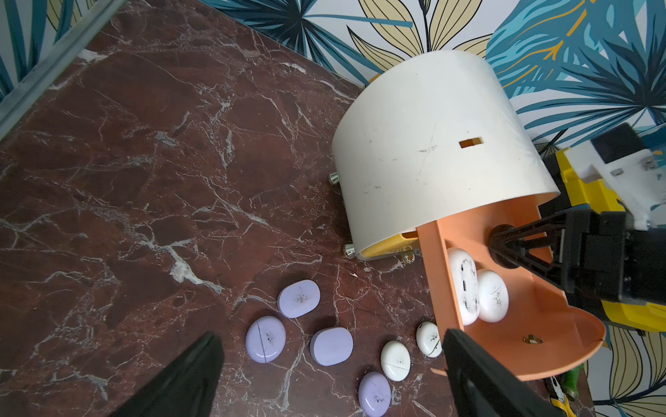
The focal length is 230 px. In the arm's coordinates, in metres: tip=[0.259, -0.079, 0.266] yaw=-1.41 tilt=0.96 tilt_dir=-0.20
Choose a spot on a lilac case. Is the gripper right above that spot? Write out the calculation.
Lilac case: at (267, 335)
Going straight down, the gripper lands at: (245, 322)
Error right in the picture: about 0.025 m
Error up in the picture: about -0.014 m
Picture right, in the arm's axes = (cos(yaw), sin(yaw)) = (cos(-1.41), sin(-1.41)) = (0.160, -0.987)
Picture up, in the arm's axes = (-sin(yaw), cos(yaw)) = (0.987, 0.160)
Move = error right * picture right + error up * picture up = 0.025 * (0.160, -0.987) + (-0.014) * (0.987, 0.160) = (-0.010, -0.027) m
New position = tip + move = (0.259, -0.079) + (-0.010, -0.027) = (0.249, -0.106) m
Distance to move = sqrt((-0.010)^2 + (-0.027)^2) = 0.029 m
Lined up (within 0.02 m)? 0.029 >= 0.02, so no
